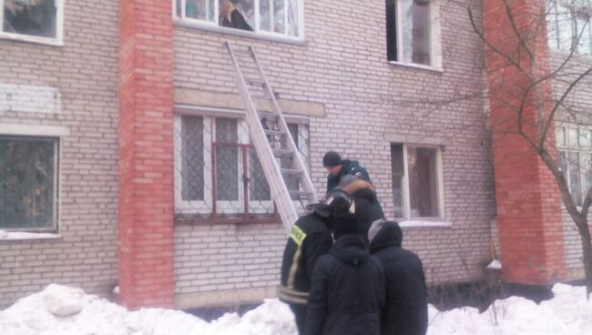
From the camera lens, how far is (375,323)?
3.38 metres

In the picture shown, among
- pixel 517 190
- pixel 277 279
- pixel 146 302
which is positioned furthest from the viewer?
pixel 517 190

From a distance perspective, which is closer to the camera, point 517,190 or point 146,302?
point 146,302

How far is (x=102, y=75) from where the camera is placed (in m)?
6.89

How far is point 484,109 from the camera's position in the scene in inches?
383

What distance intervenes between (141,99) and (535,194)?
591 cm

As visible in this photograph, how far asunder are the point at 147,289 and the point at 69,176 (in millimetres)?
1625

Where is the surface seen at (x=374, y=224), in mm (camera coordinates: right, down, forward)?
(528, 382, 3807)

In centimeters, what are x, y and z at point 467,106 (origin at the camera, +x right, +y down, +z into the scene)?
(289, -103, 955)

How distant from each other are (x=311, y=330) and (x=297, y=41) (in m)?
5.24

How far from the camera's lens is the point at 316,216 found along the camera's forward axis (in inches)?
158

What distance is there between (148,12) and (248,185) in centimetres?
239

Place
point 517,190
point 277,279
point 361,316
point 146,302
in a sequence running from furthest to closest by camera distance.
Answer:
point 517,190, point 277,279, point 146,302, point 361,316

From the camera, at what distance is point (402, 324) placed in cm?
362

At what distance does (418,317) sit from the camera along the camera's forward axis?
366 centimetres

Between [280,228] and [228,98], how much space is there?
5.90ft

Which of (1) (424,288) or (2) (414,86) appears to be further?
(2) (414,86)

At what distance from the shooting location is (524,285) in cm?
864

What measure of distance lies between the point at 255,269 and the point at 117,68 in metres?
3.00

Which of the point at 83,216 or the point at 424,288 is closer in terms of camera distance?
the point at 424,288

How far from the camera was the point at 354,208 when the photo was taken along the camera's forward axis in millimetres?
3953

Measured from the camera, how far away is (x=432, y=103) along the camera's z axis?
310 inches

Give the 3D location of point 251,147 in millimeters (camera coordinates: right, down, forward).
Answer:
(-570, -253, 7332)
